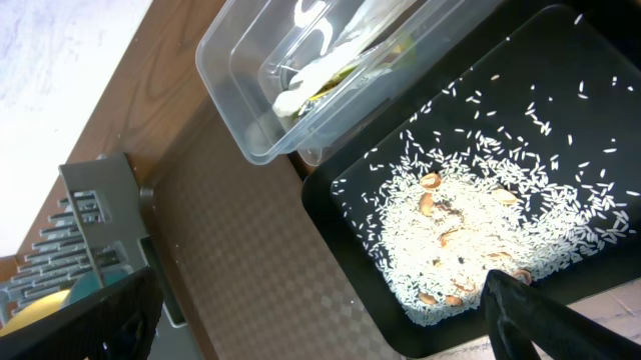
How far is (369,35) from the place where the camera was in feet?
0.920

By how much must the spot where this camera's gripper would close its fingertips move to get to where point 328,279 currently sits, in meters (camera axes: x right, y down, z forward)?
(0.011, 0.075, 0.260)

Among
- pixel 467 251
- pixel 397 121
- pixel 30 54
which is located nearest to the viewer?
pixel 467 251

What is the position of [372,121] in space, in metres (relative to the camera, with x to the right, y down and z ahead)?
(0.050, -0.053, 0.301)

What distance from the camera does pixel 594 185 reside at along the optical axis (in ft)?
0.744

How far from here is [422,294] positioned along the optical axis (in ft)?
0.982

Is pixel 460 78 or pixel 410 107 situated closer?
pixel 460 78

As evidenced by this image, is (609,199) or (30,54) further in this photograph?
(30,54)

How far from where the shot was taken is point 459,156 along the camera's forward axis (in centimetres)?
27.3

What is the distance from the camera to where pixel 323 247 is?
355mm

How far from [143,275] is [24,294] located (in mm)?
929

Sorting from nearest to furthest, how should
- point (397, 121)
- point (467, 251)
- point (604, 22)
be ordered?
point (604, 22) < point (467, 251) < point (397, 121)

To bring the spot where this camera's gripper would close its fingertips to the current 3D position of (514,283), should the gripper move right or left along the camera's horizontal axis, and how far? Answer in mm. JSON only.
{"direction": "right", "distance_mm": 49}

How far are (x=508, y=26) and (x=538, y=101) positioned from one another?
0.061m

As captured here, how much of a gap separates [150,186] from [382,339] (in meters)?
0.412

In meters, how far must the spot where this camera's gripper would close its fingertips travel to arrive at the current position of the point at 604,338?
0.064

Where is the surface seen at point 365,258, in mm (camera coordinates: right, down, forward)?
(48, 80, 326)

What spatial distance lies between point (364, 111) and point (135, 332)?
25.5 centimetres

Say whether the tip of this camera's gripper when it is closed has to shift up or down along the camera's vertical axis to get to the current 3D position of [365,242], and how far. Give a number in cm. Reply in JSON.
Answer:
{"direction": "down", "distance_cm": 3.0}

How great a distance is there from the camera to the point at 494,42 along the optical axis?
0.822 ft

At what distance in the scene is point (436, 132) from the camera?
0.282 meters

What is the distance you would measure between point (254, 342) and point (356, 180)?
0.862 ft

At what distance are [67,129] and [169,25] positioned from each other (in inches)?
13.22

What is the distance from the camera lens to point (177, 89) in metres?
0.472

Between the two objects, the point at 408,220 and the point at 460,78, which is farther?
the point at 408,220

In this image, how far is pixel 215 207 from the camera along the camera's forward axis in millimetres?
443

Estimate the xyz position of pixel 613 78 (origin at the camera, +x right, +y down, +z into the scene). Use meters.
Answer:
(0.200, -0.068, 0.217)
